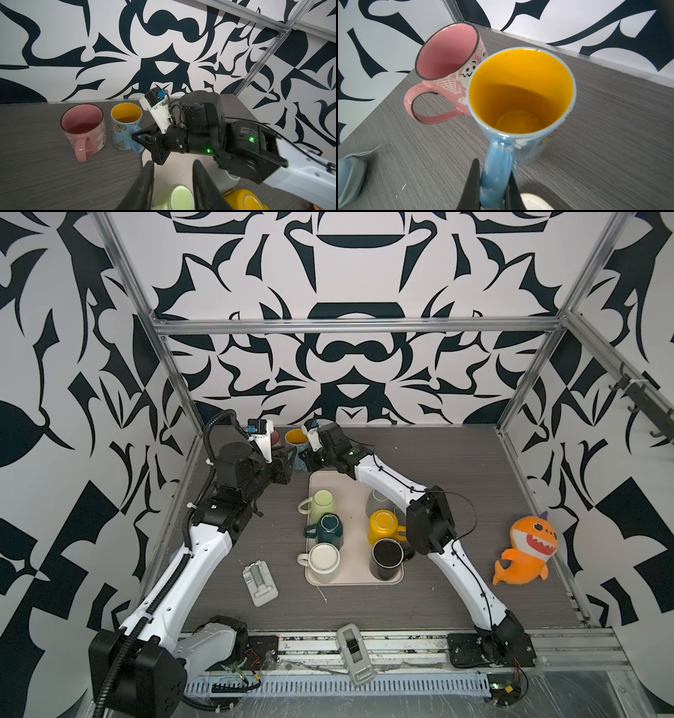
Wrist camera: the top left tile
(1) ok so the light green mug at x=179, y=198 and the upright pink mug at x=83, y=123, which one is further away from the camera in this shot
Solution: the upright pink mug
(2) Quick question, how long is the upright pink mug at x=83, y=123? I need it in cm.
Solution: about 14 cm
